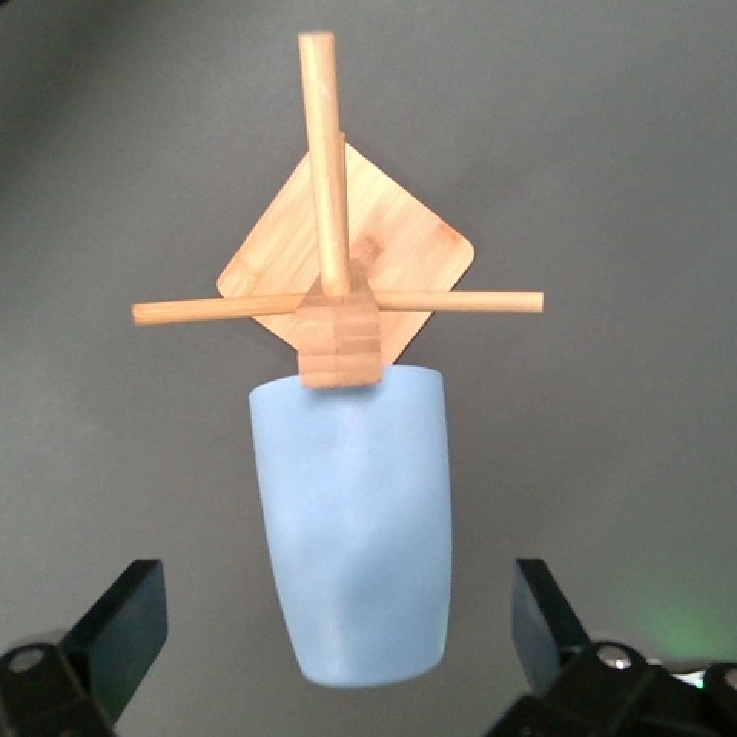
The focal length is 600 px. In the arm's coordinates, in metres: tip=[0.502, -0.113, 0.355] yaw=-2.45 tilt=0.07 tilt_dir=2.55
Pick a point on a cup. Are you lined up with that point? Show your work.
Cup: at (353, 521)
Where the gripper would land: (331, 525)
Offset right in the image ≈ 0.008 m
Offset up in the image ≈ 0.001 m
Image right, in the arm's axes = (cos(yaw), sin(yaw)) = (cos(-2.45), sin(-2.45)) = (-0.770, -0.638)
Image up, in the arm's axes = (-sin(yaw), cos(yaw)) = (0.638, -0.770)
Move = offset right × image right + offset up × image up = 0.008 × (-0.770, -0.638) + 0.001 × (0.638, -0.770) = (-0.006, -0.006) m
Goal = tip + move = (0.502, -0.113) + (-0.006, -0.006) = (0.496, -0.119) m
Distance to move = √((-0.006)² + (-0.006)²) = 0.008 m
Lined up (within 0.02 m)? 0.008 < 0.02, so yes
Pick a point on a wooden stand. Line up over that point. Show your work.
Wooden stand: at (392, 231)
Where the gripper would land: (331, 525)
Offset right in the image ≈ 0.044 m
Offset up in the image ≈ 0.113 m
Image right, in the arm's axes = (cos(yaw), sin(yaw)) = (cos(-2.45), sin(-2.45)) = (-0.770, -0.638)
Image up, in the arm's axes = (-sin(yaw), cos(yaw)) = (0.638, -0.770)
Move = offset right × image right + offset up × image up = 0.044 × (-0.770, -0.638) + 0.113 × (0.638, -0.770) = (0.038, -0.115) m
Goal = tip + move = (0.502, -0.113) + (0.038, -0.115) = (0.540, -0.228) m
Distance to move = √(0.038² + (-0.115)²) = 0.121 m
Lined up to begin with (within 0.02 m)? 0.121 ≥ 0.02, so no
